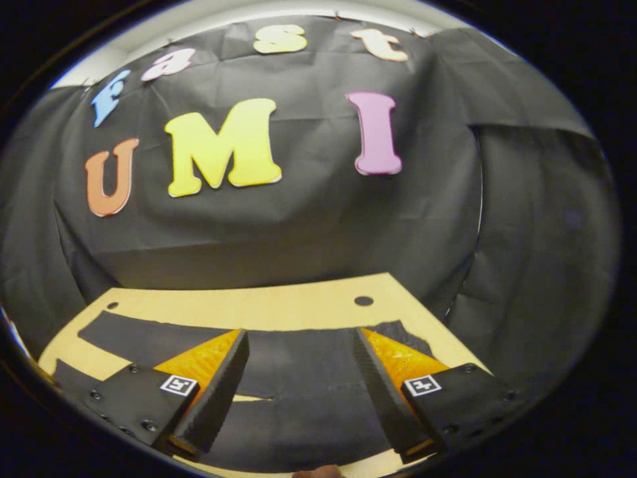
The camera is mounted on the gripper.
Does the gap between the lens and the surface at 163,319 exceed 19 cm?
Yes.
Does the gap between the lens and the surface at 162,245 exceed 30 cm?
Yes.
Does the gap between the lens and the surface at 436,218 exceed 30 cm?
Yes.
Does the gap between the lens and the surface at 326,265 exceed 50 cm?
Yes.
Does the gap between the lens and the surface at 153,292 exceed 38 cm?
Yes.
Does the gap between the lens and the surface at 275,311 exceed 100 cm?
No.
